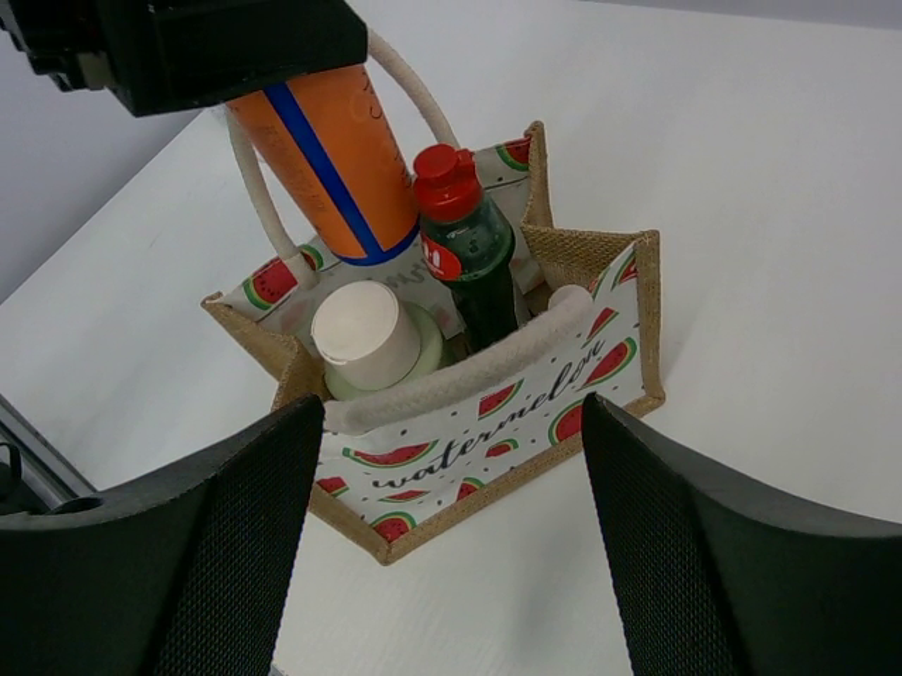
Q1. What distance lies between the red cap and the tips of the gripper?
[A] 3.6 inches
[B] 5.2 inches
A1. B

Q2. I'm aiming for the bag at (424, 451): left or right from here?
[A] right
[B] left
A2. B

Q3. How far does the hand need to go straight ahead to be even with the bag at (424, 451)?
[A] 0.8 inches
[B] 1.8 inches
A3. B

